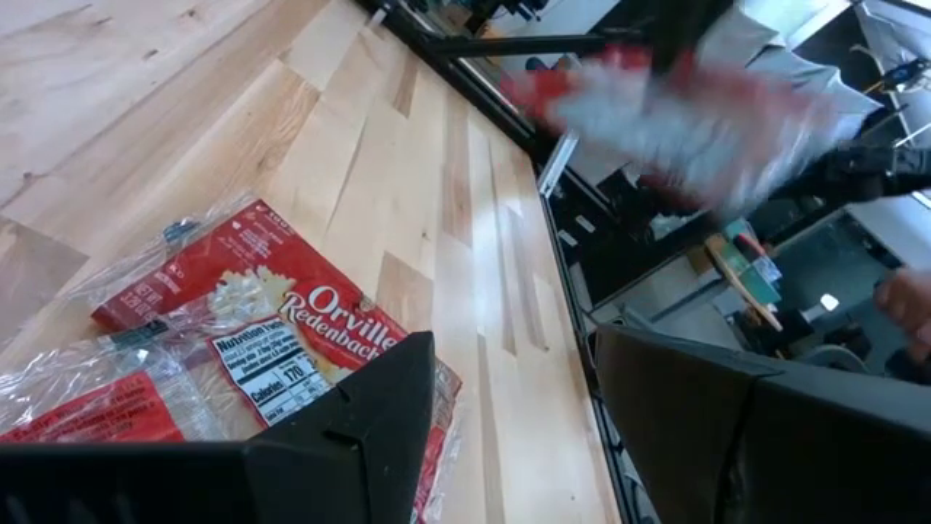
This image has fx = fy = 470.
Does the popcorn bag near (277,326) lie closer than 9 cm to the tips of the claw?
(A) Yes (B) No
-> B
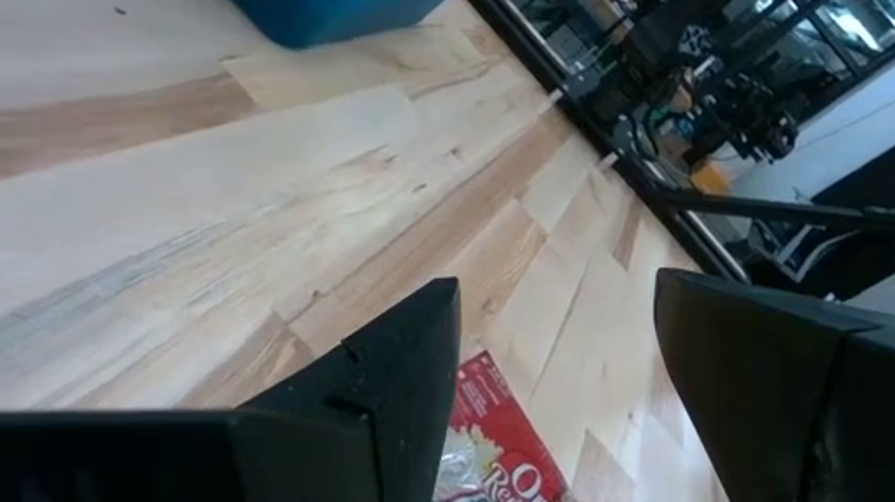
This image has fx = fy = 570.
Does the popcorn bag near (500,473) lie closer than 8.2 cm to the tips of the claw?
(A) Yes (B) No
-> B
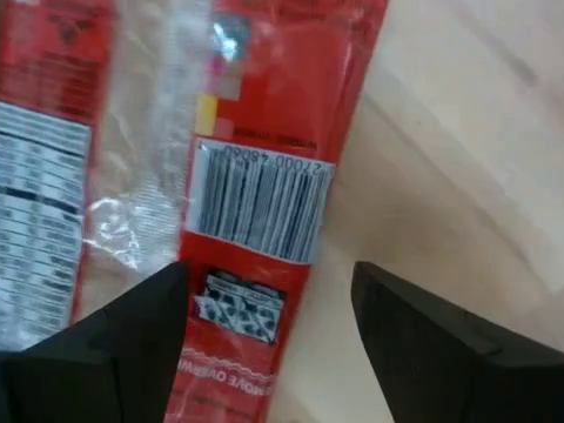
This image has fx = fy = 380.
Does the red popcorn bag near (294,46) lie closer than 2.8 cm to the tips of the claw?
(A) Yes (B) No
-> B
